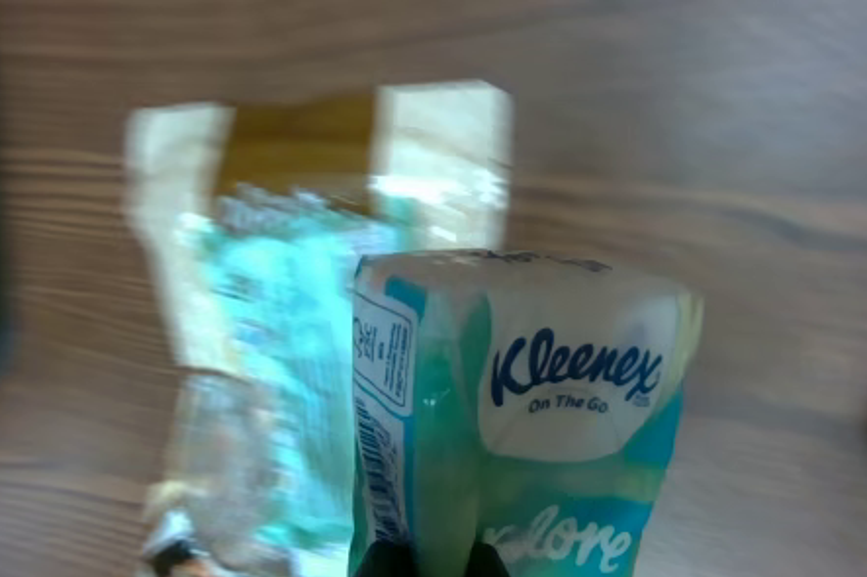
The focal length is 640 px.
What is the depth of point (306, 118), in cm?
24.6
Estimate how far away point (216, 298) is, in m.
0.226
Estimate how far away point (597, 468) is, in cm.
9.5
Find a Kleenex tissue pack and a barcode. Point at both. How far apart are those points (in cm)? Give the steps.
Kleenex tissue pack: at (527, 349), depth ≈ 8.2 cm
Barcode: at (378, 452), depth ≈ 8.8 cm
Gap in the image plane ≈ 2.4 cm
Depth gap = 8.8 − 8.2 = 0.6 cm
Total distance = √(gap in the image plane² + depth gap²) = √(2.4² + 0.6²) = 2.5 cm
